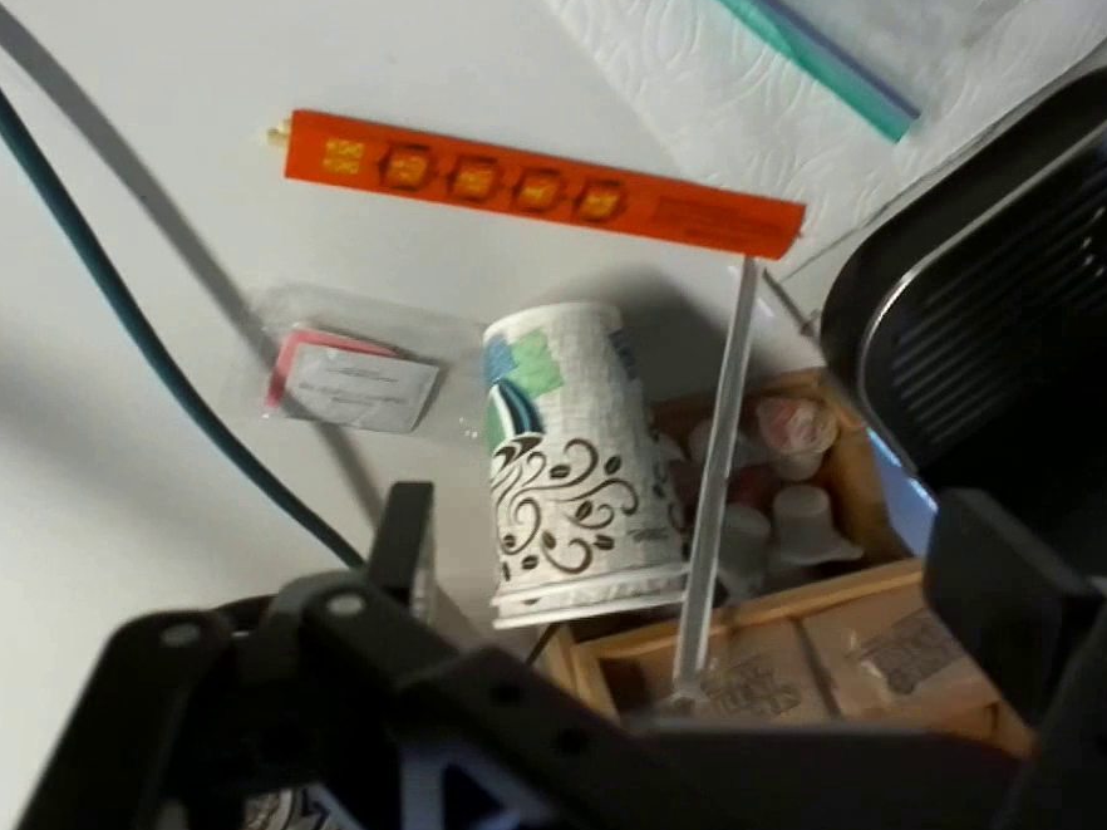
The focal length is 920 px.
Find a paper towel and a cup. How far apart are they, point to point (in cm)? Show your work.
Paper towel: at (753, 126), depth: about 37.9 cm
Cup: at (580, 487), depth: about 34.7 cm
Difference in the image plane: about 16.4 cm
Depth difference = 37.9 - 34.7 = 3.2 cm
Total distance = sqrt(difference in the image plane^2 + depth difference^2) = sqrt(16.4^2 + 3.2^2) = 16.7 cm
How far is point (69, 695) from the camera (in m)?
0.510
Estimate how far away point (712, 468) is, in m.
0.373
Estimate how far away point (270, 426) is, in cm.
42.4
